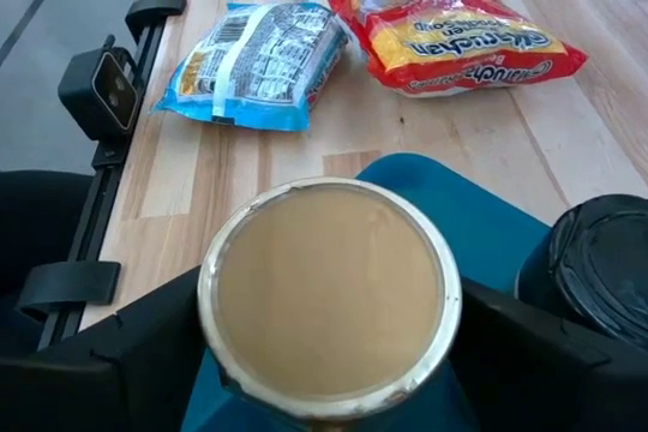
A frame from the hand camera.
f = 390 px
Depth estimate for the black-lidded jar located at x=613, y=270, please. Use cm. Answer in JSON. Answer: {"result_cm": 8.7}
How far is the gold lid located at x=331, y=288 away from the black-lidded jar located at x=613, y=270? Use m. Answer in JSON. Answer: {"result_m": 0.064}
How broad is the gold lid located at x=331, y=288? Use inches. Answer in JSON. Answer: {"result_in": 2.2}
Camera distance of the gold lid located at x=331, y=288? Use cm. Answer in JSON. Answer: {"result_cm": 8.5}
